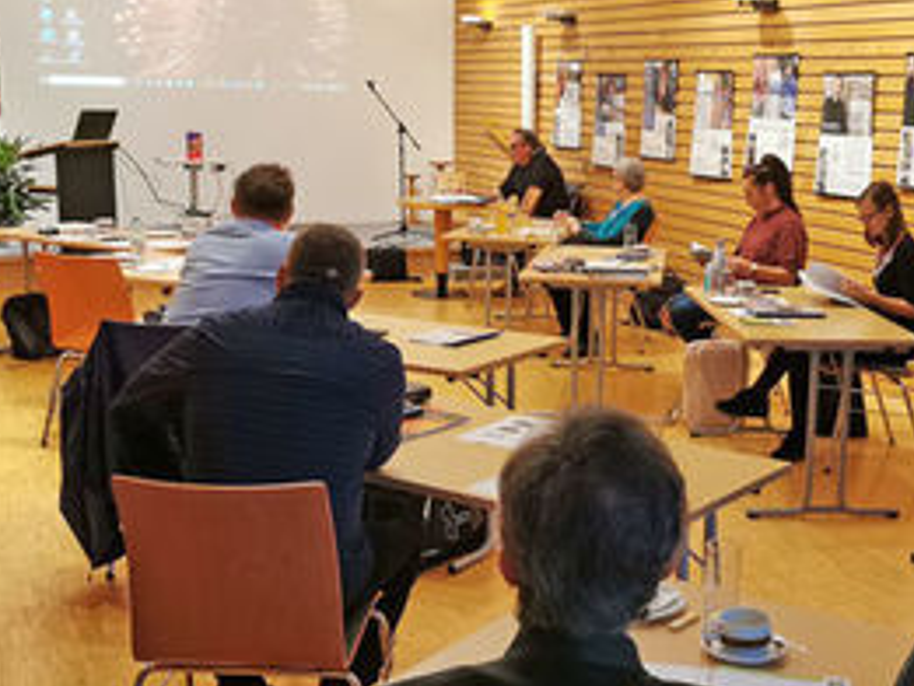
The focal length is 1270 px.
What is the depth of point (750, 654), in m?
2.05
